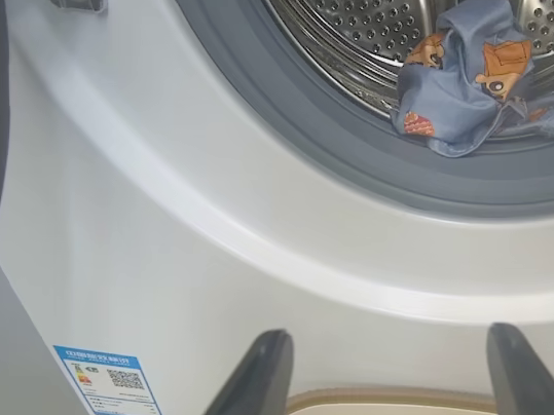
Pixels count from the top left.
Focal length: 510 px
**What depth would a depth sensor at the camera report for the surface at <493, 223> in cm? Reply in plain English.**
The camera is 29.4 centimetres from the surface at <493, 223>.

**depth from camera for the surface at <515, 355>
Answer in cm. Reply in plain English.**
Roughly 8.5 centimetres from the viewpoint.

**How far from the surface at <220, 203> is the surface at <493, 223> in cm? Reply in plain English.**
That's roughly 16.7 centimetres.

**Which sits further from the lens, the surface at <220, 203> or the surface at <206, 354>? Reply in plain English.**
Probably the surface at <206, 354>.

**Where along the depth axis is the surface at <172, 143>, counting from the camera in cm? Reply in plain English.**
Its depth is about 30.5 centimetres.

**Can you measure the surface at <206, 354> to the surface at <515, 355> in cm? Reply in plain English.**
Around 34.1 centimetres, point to point.

